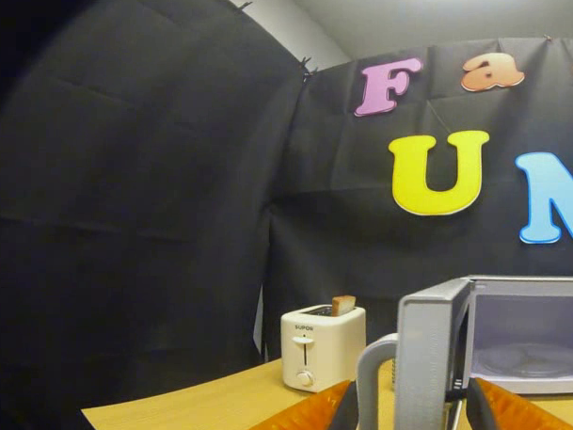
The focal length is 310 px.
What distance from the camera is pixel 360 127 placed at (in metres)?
1.063

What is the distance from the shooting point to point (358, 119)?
1.085 meters

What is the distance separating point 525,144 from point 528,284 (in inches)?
22.95

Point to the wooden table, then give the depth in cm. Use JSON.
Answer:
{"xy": [182, 421], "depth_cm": 33.6}

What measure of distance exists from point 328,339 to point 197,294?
21.62 inches

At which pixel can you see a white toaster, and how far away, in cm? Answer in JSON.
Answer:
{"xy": [320, 346], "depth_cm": 46.8}

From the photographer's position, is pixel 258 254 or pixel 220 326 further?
pixel 258 254

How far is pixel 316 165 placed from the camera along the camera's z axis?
1.110m

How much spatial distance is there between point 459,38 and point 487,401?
9.099ft

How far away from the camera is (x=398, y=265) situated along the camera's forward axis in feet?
2.692

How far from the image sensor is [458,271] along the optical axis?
0.703 metres

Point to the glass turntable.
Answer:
(534, 359)

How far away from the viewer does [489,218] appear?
2.239 ft

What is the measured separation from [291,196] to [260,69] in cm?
63.5

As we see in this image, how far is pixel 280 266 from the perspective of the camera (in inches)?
42.26

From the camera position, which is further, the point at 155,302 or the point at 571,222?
the point at 155,302

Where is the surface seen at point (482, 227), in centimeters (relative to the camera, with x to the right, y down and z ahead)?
(50.6, 2.5, 69.0)

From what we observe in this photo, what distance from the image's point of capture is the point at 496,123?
0.752 metres

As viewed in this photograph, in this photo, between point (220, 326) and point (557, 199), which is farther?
point (220, 326)

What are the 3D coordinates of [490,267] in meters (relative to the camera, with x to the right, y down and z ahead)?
(0.514, 0.148, 0.648)
